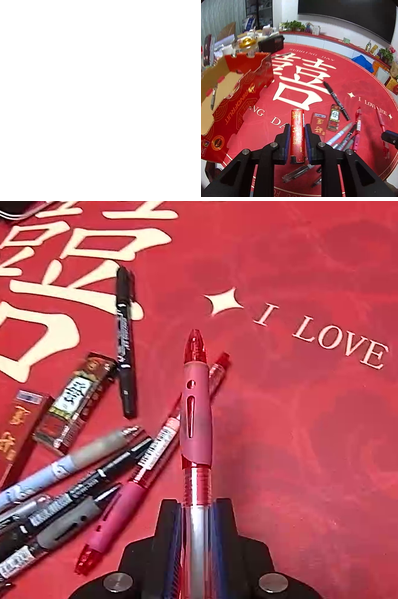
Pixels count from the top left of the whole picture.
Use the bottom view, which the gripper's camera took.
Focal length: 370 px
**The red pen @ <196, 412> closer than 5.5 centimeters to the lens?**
no

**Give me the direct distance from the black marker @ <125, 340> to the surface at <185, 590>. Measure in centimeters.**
16.9 centimeters

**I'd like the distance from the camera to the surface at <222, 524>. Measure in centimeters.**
10.3 centimeters

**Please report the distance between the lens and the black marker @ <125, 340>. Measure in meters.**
0.236 meters

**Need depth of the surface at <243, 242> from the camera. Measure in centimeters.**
27.6 centimeters

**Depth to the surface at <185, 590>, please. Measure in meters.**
0.106 meters

